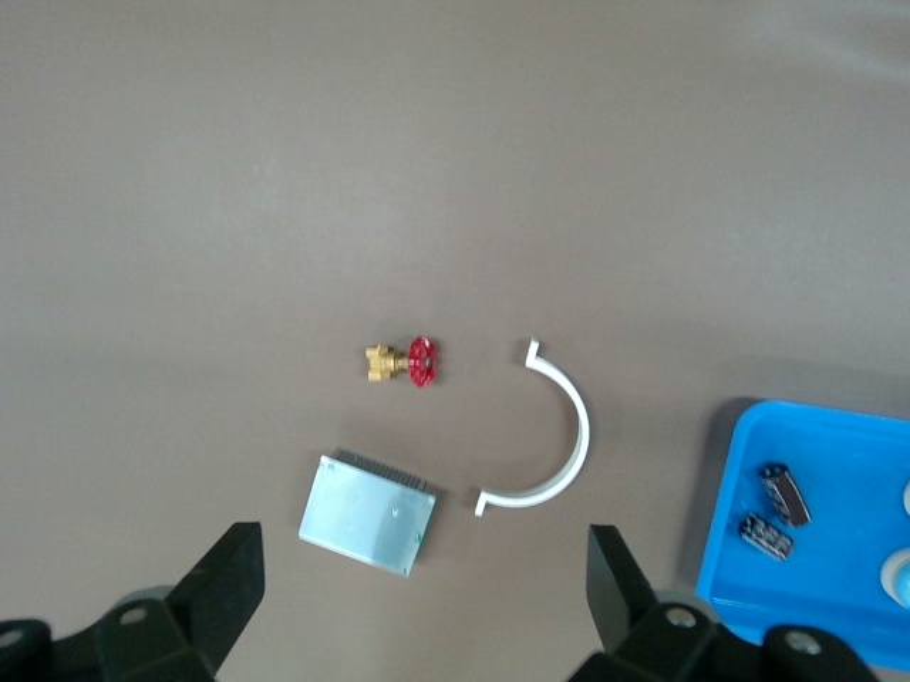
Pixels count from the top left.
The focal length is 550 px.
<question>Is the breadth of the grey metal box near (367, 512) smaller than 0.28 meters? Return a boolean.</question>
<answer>true</answer>
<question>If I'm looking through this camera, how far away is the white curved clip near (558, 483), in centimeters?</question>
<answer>58.4 centimeters</answer>
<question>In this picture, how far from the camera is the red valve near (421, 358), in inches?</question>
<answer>22.0 inches</answer>
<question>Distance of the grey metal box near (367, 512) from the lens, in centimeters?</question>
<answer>59.1 centimeters</answer>
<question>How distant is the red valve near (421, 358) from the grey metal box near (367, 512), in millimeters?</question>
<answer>179 millimeters</answer>
